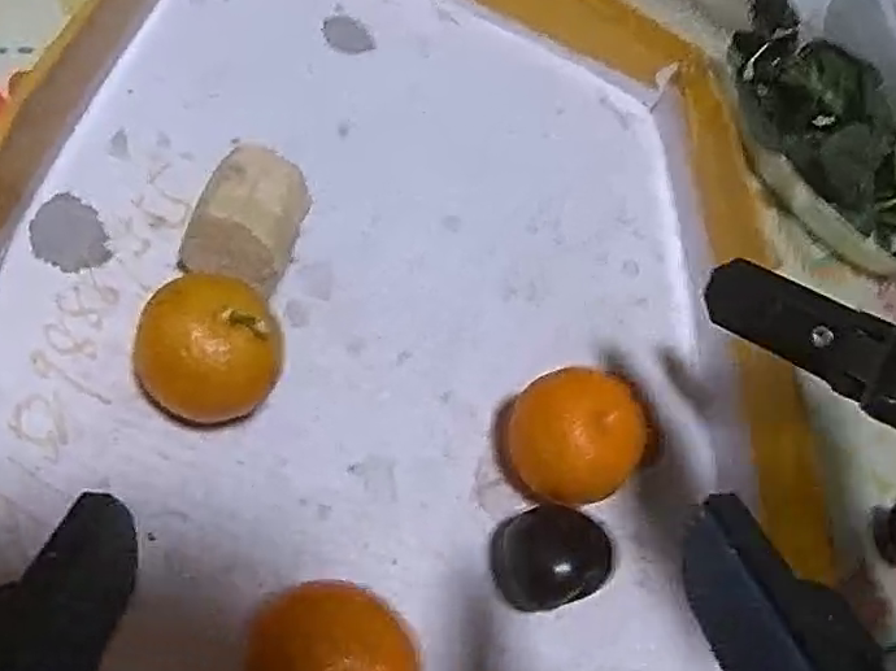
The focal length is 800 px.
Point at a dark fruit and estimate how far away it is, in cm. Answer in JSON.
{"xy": [551, 556], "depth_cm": 17.6}
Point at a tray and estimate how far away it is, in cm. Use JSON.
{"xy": [305, 5], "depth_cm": 29.5}
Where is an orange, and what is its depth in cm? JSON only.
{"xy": [327, 650], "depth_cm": 13.4}
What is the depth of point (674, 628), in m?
0.203
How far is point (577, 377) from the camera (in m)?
0.200
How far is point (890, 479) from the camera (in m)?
0.298
